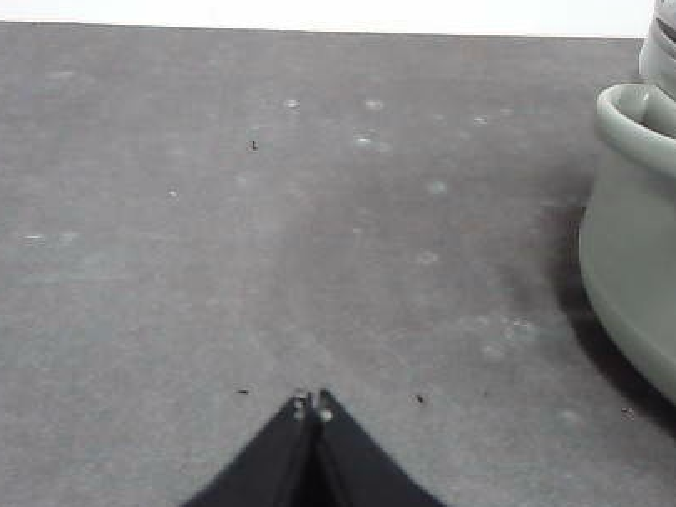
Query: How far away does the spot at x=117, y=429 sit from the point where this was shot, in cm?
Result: About 29 centimetres from the camera.
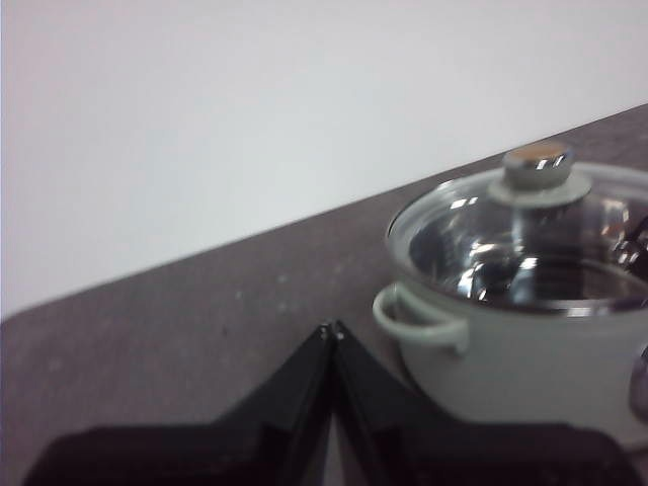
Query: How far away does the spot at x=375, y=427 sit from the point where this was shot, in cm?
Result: About 8 centimetres from the camera.
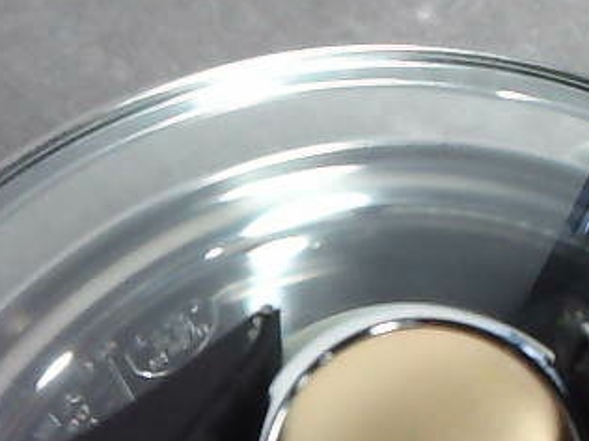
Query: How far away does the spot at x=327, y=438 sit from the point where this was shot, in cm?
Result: About 10 centimetres from the camera.
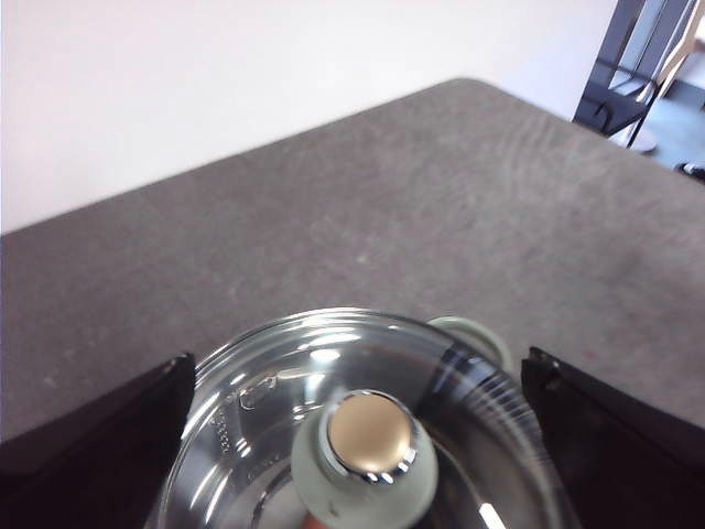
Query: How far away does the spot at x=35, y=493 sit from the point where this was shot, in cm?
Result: About 8 centimetres from the camera.
